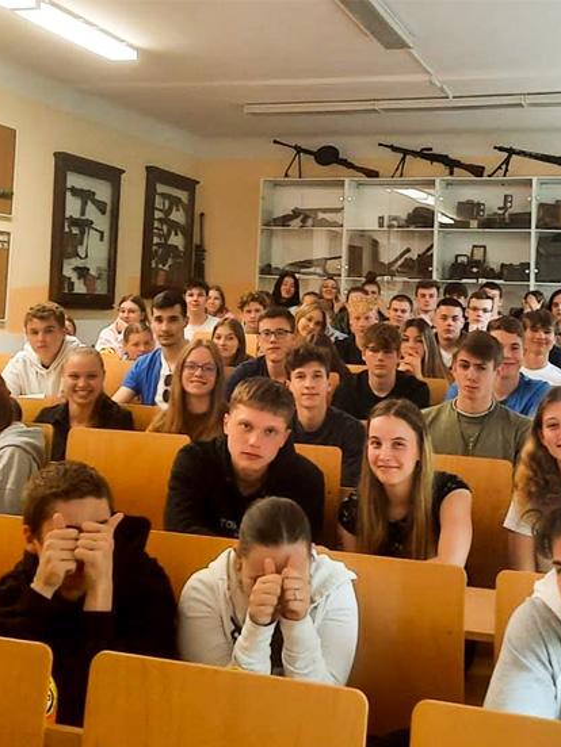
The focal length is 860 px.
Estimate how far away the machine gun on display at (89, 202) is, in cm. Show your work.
Endpoints: (66, 194), (113, 207)
True size ≈ 44.0 cm
Apparent size = √((113 - 66)² + (207 - 194)²) = 49 px
Distance = focal length · true size / apparent size = 860 · 44.0 / 49 = 772.2 cm
